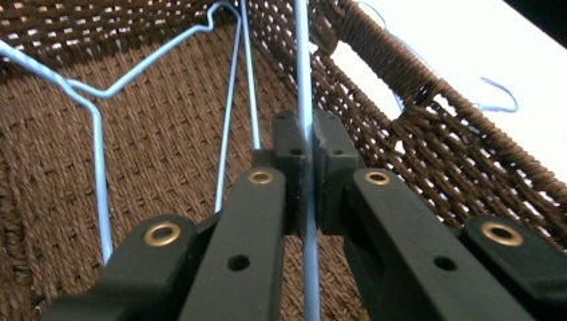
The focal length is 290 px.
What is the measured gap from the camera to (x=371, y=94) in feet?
1.087

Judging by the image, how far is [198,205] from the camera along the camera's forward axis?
21.6cm

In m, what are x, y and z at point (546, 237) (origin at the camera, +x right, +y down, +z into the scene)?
(0.155, 0.045, 0.168)

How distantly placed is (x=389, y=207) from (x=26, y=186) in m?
0.233

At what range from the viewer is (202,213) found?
213mm

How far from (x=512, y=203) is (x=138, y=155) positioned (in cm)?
25.9

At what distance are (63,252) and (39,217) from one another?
0.029 meters

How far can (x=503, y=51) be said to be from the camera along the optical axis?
0.457 m

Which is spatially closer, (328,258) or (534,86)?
(328,258)

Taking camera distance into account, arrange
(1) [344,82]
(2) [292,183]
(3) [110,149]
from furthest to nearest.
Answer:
(1) [344,82], (3) [110,149], (2) [292,183]

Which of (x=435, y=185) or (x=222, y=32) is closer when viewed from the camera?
(x=435, y=185)

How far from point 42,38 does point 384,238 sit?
298mm

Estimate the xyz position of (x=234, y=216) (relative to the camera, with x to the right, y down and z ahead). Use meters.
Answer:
(-0.011, 0.013, 0.066)

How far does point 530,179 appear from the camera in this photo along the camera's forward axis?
165mm

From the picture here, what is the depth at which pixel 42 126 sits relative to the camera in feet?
0.704

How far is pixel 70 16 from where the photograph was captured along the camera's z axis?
23.4 centimetres

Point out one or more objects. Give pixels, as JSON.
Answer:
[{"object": "wire", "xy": [304, 66]}]

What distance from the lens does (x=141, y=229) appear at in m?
0.064
